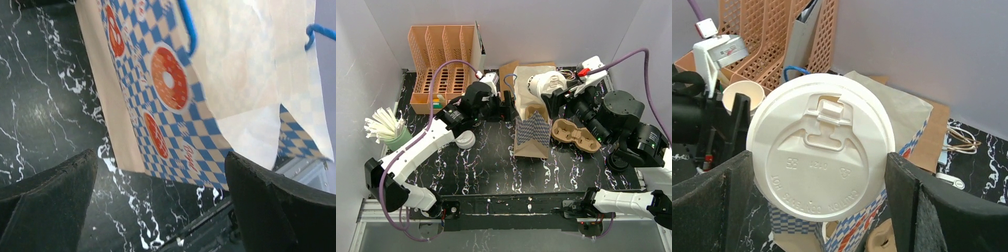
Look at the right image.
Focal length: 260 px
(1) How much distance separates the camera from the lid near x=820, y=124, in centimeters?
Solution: 13.9 cm
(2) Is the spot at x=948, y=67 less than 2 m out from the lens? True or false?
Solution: true
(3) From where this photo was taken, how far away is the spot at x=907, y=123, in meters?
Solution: 0.460 m
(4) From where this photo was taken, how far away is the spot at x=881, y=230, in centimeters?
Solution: 51.9 cm
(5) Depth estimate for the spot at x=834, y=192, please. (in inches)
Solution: 5.8 in
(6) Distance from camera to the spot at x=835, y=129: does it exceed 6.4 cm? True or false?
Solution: true
